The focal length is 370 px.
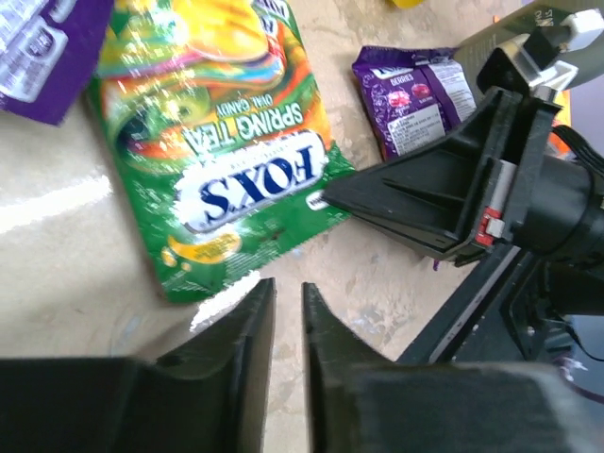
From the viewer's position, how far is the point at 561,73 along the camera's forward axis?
0.750ft

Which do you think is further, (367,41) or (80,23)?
(367,41)

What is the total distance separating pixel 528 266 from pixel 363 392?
1.412 feet

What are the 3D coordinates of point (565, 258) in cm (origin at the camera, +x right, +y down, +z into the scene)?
(14.8, 1.6, 20.9)

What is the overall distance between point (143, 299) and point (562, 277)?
39.8 centimetres

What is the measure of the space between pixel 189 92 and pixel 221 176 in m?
0.039

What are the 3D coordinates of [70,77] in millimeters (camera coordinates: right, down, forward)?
(-85, -54, 130)

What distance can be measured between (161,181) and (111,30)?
0.198ft

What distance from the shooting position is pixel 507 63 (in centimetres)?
24.1

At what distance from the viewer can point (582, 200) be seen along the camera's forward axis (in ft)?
0.640

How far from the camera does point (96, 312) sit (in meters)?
0.153

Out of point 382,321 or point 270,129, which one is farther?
point 382,321

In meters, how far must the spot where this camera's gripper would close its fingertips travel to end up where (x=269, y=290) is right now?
0.018

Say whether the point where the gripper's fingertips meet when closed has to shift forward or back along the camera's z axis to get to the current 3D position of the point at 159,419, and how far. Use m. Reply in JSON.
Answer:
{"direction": "back", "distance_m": 0.108}

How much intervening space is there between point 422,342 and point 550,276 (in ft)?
0.661

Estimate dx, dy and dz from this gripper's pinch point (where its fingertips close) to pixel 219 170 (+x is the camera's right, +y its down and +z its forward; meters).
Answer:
(-0.033, -0.052, 0.021)

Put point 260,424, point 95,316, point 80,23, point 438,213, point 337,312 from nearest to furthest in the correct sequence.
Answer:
point 260,424 → point 80,23 → point 95,316 → point 438,213 → point 337,312

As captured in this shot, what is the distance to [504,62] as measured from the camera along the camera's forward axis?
24.3 cm

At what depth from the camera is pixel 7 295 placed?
13.6 centimetres

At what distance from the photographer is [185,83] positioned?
0.157 metres

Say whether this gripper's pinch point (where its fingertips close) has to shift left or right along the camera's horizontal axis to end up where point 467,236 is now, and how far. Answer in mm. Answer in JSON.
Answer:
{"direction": "right", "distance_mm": 90}

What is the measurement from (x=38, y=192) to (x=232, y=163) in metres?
0.079

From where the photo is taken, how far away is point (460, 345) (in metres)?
0.304

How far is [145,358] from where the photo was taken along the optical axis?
162 mm

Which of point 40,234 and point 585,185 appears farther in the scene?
point 585,185

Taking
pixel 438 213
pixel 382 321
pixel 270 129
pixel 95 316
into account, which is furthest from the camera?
pixel 382 321

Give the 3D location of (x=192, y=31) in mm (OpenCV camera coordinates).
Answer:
(-49, -85, 157)
